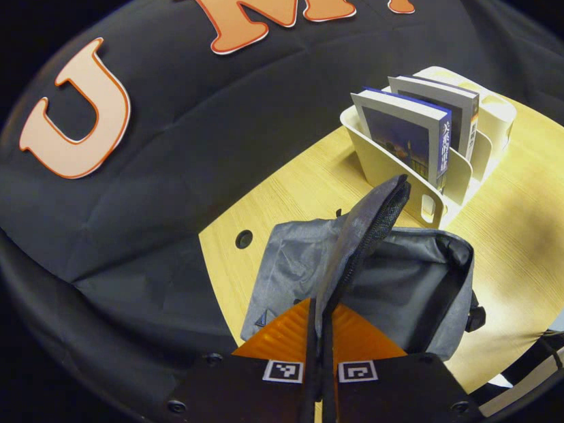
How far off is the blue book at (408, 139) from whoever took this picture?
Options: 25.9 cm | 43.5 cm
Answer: 25.9 cm
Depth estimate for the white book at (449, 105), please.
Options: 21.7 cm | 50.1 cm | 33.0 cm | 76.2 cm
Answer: 21.7 cm
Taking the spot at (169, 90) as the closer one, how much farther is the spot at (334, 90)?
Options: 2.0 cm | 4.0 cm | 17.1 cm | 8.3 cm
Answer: 17.1 cm
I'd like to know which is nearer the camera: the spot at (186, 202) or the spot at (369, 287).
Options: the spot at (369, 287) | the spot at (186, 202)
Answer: the spot at (369, 287)
